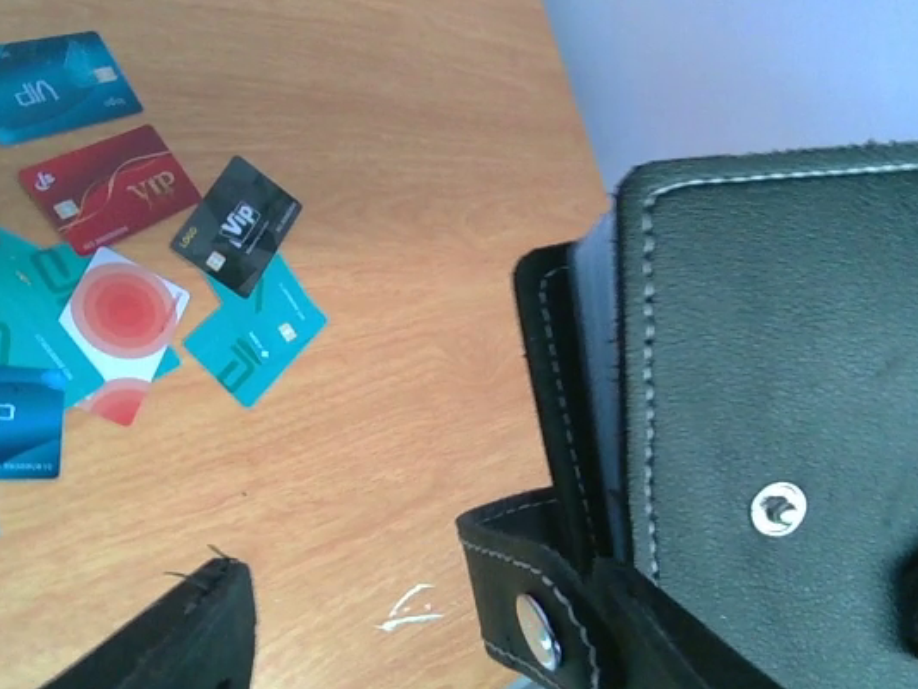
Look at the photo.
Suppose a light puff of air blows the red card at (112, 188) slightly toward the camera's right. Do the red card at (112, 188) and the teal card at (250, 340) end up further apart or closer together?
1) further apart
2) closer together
2
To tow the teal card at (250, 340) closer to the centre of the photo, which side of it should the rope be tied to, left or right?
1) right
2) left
1
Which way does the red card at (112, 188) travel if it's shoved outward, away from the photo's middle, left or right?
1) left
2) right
1
